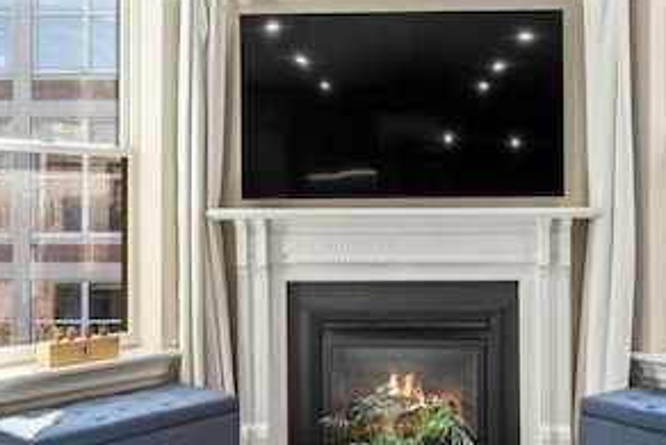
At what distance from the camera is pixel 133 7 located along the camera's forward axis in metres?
4.37

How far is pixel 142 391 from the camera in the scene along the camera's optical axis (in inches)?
164

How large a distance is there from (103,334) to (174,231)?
582 mm

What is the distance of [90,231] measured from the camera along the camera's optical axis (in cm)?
431

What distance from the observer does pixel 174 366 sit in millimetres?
4418

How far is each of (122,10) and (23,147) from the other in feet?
2.77

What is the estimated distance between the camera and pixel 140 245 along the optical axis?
446 cm

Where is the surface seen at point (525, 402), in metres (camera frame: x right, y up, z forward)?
(0.92, -0.85, 4.45)

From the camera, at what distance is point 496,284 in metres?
4.45

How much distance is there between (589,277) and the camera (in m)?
4.36

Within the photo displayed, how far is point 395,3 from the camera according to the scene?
4.49m

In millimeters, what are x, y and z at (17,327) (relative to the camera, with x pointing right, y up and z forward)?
(-1368, -449, 4063)

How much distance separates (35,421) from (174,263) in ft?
3.51

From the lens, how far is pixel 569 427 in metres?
4.43

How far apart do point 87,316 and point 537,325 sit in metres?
2.10

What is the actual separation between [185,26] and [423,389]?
210cm

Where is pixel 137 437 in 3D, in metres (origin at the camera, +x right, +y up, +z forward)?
(-0.77, -0.84, 3.71)

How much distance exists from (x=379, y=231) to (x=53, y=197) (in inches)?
59.5
